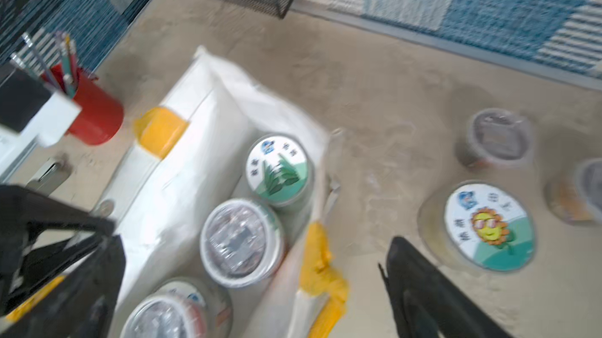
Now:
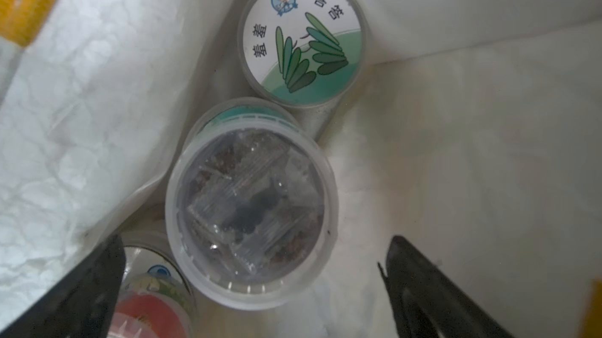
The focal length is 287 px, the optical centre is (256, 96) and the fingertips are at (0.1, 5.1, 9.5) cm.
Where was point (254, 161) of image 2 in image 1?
[239, 219]
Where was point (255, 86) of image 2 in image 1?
[252, 191]
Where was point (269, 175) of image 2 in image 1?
[244, 225]
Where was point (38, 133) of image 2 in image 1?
[157, 191]
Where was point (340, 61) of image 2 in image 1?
[295, 178]
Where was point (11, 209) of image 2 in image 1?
[140, 221]
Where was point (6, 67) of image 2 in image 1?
[154, 166]
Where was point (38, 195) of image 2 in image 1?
[150, 217]
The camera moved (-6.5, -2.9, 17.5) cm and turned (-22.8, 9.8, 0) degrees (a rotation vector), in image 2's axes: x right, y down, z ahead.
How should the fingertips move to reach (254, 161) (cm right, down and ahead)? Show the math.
In image 1: (239, 219)
Lens distortion: small
Without the rotation = (239, 219) rotated by (22.8, -9.8, 0) degrees = (192, 99)
Parallax in x = 192 − 254 = -62 px
Pixels from centre = 192 − 256 = -64 px
Depth = (focal length × move right − pixels from centre × move ahead) ÷ parallax = (287 × (-6.5) − (-64) × 17.5) ÷ (-62) = (-1865.5 − (-1120)) ÷ (-62) = -745.5 ÷ (-62) = 12.0 cm
Right of the camera = (x − centre x) × depth ÷ focal length = (254 − 256) × 12.0 ÷ 287 = -0.1 cm
Down from the camera = (y − centre y) × depth ÷ focal length = (161 − 96) × 12.0 ÷ 287 = 2.7 cm
From the fingertips = (right, down, depth) − fingertips = (-0.1, 2.7, 12.0) − (0.1, 5.1, 9.5) = (-0.2, -2.4, 2.5) cm
Between the fingers? no
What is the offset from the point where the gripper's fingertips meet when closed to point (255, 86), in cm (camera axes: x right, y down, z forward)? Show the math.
In image 1: (252, 191)
Lens distortion: small
Without the rotation = (252, 191) rotated by (22.8, -9.8, 0) degrees = (203, 74)
Parallax in x = 203 − 255 = -52 px
Pixels from centre = 203 − 256 = -53 px
Depth = (focal length × move right − pixels from centre × move ahead) ÷ parallax = (287 × (-6.5) − (-53) × 17.5) ÷ (-52) = (-1865.5 − (-927.5)) ÷ (-52) = -938 ÷ (-52) = 18.0 cm
Right of the camera = (x − centre x) × depth ÷ focal length = (255 − 256) × 18.0 ÷ 287 = -0.1 cm
Down from the camera = (y − centre y) × depth ÷ focal length = (86 − 96) × 18.0 ÷ 287 = -0.6 cm
From the fingertips = (right, down, depth) − fingertips = (-0.1, -0.6, 18.0) − (0.1, 5.1, 9.5) = (-0.2, -5.7, 8.5) cm
Between the fingers? no
